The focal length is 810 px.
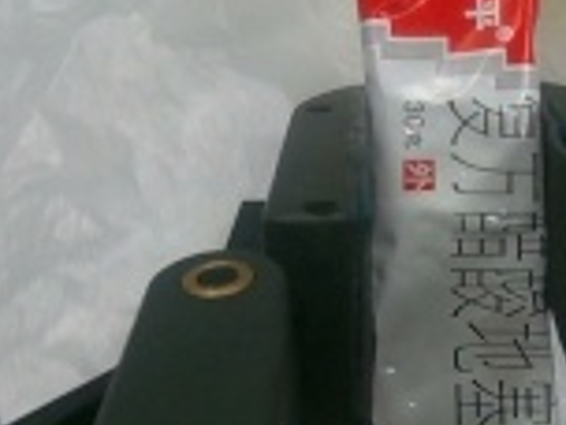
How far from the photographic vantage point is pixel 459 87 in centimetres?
9.3

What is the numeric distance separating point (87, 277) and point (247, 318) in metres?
0.102

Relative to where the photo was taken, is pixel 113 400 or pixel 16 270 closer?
pixel 113 400

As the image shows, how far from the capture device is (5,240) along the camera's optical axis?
173 millimetres

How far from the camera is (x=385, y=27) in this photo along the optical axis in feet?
0.315

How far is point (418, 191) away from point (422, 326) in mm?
16

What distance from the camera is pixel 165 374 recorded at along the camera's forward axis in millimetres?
67

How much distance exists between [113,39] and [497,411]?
0.142 metres

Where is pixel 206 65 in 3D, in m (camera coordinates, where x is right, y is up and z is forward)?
(-0.017, 0.035, 0.196)

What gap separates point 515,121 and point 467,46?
0.037 feet

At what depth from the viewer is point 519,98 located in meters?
0.095

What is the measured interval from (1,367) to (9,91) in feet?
0.210

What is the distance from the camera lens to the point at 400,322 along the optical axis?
0.307 feet

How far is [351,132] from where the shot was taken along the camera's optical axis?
10.0 cm

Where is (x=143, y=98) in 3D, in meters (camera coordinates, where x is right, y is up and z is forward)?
(-0.031, 0.026, 0.190)

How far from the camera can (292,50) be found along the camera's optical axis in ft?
0.651

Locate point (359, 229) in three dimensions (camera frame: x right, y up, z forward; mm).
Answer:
(8, -2, 82)

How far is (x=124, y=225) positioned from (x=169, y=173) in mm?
15

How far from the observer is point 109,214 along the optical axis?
17.6 centimetres
